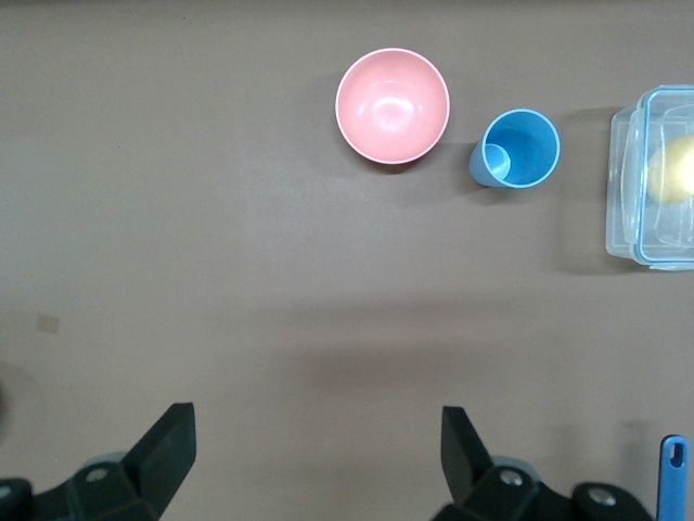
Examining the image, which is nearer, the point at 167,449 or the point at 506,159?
the point at 167,449

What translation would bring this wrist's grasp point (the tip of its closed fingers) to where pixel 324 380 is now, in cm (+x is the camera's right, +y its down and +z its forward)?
(-2.3, 10.0, 40.4)

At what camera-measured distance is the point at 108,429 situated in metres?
0.58

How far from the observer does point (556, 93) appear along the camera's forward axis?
541mm

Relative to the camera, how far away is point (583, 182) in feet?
1.80

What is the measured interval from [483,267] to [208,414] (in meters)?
0.42

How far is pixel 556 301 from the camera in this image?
558 millimetres

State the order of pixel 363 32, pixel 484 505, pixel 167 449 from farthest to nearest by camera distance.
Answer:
1. pixel 363 32
2. pixel 167 449
3. pixel 484 505

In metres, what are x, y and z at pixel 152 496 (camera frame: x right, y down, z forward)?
(-0.056, 0.066, 0.117)

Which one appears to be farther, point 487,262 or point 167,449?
point 487,262

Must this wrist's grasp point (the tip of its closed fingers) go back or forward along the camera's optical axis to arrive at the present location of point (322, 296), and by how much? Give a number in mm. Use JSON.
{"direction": "forward", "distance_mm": 397}

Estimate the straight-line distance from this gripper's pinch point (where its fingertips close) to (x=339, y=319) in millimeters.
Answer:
399

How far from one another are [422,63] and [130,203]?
415mm

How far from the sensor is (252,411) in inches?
22.50

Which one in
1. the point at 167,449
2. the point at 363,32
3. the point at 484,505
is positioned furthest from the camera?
the point at 363,32

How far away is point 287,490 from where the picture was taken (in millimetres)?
578

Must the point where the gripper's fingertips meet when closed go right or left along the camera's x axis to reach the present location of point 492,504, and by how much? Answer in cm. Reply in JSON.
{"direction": "right", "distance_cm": 4.3}

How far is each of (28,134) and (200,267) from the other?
0.943ft

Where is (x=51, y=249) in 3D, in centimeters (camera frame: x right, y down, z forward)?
(-40.2, -1.8, 56.1)

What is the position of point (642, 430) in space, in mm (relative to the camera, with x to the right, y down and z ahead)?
(400, 229, 567)

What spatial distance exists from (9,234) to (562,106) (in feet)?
2.47

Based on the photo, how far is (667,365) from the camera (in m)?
0.56

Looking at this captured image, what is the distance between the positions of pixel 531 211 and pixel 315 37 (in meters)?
0.36

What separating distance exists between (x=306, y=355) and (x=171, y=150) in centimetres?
32.5

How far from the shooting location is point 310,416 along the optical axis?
57.1 cm

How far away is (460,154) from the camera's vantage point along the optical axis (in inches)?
21.53

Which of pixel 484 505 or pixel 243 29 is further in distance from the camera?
pixel 243 29
